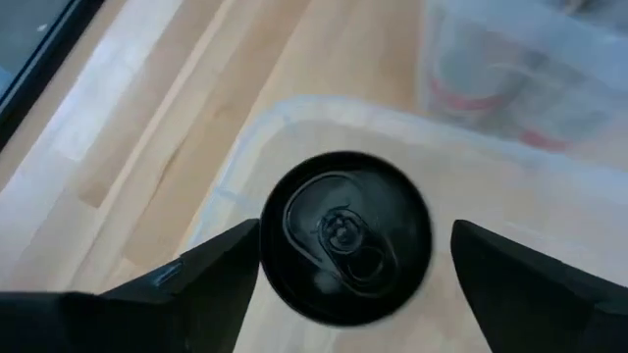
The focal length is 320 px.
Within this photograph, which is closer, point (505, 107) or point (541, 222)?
point (505, 107)

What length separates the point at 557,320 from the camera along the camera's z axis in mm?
61

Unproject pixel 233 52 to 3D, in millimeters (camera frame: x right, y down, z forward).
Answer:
(-85, -130, 322)

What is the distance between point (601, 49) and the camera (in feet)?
0.39

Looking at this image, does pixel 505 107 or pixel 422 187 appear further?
pixel 422 187

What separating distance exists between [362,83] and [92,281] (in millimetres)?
299

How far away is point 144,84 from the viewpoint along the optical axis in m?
0.33

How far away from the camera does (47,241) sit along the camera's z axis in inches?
11.61

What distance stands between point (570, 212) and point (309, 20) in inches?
11.13

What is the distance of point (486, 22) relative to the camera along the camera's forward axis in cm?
13.5

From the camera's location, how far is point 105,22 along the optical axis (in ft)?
1.19

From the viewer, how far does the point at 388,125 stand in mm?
275

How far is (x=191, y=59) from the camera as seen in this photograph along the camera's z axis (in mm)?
328

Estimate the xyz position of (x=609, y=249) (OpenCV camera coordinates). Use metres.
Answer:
(0.208, 0.050, 0.223)

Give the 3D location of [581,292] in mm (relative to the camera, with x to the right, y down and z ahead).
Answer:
(49, 21, 58)

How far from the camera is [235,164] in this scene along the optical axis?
0.29 metres

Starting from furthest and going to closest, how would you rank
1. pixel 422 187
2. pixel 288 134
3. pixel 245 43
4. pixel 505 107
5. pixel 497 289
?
pixel 245 43 → pixel 288 134 → pixel 422 187 → pixel 505 107 → pixel 497 289

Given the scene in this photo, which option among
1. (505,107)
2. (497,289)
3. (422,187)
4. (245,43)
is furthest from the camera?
(245,43)

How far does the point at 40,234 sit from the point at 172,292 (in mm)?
335

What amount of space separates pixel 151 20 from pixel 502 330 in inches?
16.48

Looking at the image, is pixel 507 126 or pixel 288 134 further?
pixel 288 134

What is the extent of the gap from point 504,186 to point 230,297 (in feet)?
0.78

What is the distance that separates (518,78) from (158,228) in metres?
0.29
